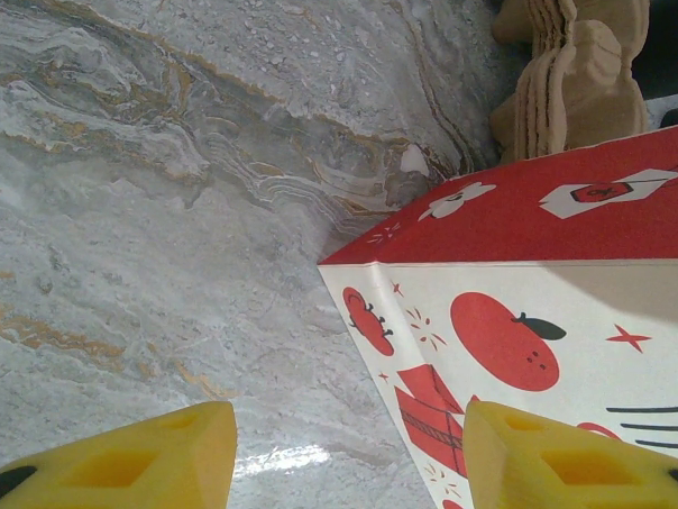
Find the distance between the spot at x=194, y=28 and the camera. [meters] 0.200
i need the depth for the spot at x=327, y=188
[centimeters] 23.3
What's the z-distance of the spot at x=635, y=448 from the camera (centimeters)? 6.8
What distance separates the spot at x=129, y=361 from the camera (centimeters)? 18.3
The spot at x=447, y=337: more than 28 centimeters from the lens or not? no
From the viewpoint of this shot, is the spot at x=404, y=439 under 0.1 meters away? no
